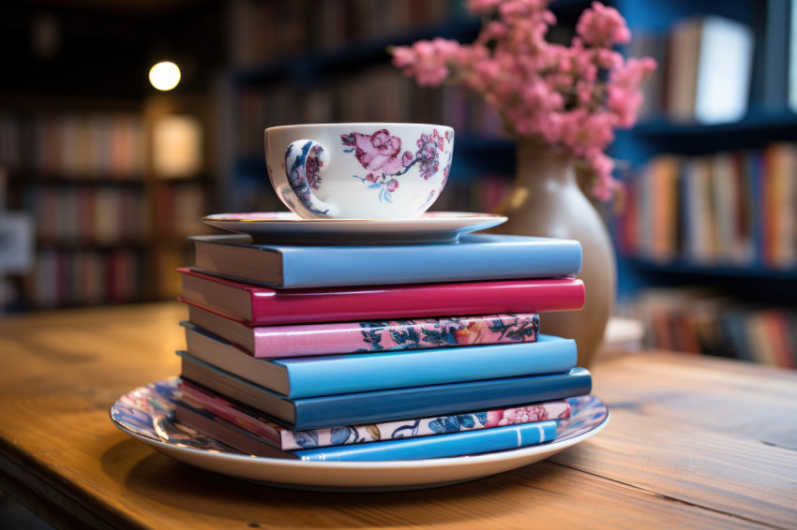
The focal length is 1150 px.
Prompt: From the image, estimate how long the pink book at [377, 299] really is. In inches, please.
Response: 8.3

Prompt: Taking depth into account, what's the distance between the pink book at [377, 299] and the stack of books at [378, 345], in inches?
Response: 1.0

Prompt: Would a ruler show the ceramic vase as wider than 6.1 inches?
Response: nope

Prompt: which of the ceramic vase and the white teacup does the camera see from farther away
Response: ceramic vase

